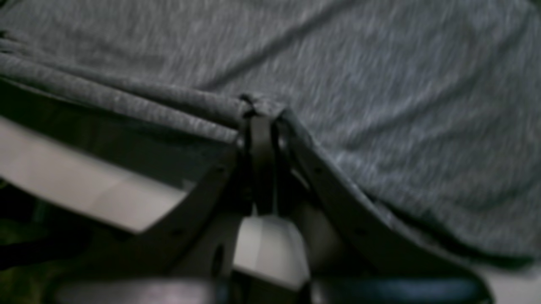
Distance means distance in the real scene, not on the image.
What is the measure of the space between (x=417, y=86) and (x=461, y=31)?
5.8cm

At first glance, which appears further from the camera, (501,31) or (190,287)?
(501,31)

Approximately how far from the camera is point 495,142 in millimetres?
166

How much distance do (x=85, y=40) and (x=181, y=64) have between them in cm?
9.3

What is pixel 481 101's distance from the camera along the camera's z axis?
17.0 cm

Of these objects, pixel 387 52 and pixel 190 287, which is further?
pixel 387 52

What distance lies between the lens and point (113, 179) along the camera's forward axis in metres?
0.176

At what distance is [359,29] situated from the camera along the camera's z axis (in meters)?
0.187

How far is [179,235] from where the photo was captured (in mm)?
55

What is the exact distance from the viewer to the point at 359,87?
0.589ft

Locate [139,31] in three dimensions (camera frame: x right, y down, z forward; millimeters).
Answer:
(-115, -105, 199)

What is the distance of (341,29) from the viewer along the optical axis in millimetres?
189

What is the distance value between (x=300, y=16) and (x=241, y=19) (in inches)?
1.95

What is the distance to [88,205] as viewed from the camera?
0.174 metres

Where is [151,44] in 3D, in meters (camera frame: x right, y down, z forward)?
(-0.102, -0.092, 0.197)

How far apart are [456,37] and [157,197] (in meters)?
0.260

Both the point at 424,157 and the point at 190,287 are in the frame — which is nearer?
the point at 190,287

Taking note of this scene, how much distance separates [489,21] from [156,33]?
269 millimetres

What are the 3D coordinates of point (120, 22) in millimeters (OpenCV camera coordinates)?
(-133, -114, 201)

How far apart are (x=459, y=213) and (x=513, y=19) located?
157 mm

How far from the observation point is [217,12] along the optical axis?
196 millimetres
